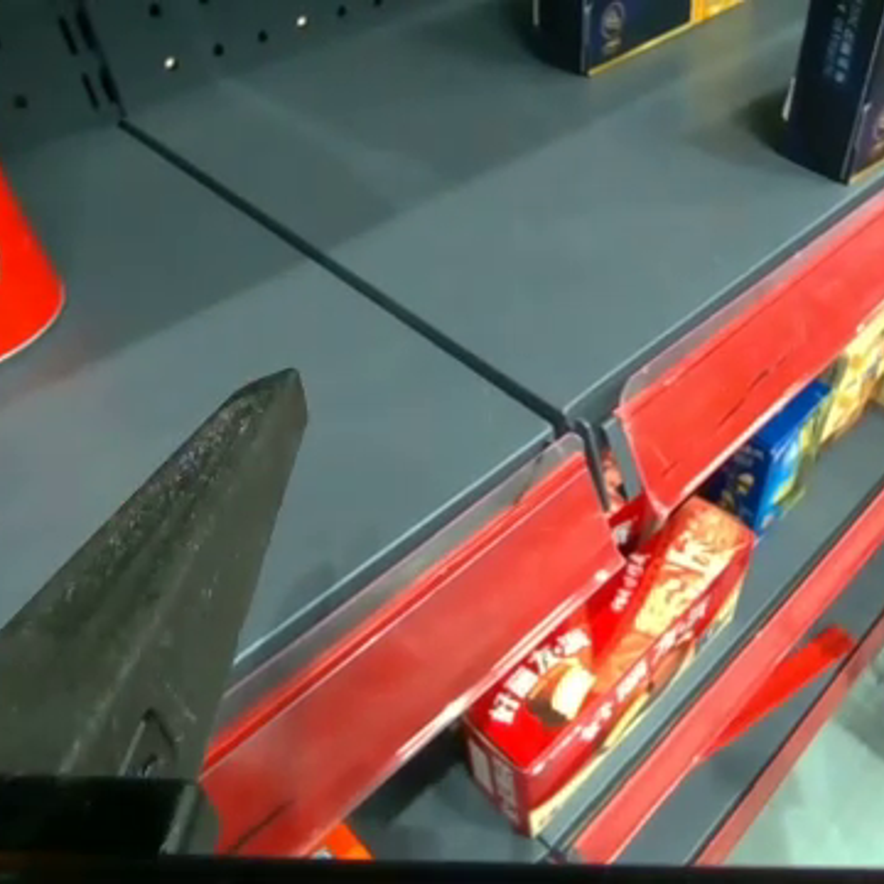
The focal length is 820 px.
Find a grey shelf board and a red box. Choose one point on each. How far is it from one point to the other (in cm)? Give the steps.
Grey shelf board: at (556, 207), depth: about 31.9 cm
Red box: at (561, 710), depth: about 50.6 cm
Offset across the image: about 25.4 cm
Depth offset = 50.6 - 31.9 = 18.7 cm
Straight-line distance = sqrt(offset across the image^2 + depth offset^2) = sqrt(25.4^2 + 18.7^2) = 31.5 cm
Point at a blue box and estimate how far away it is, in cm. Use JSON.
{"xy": [757, 487], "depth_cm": 66.3}
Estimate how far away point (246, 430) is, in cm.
10.9
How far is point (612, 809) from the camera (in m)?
0.574
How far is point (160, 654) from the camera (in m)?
0.084
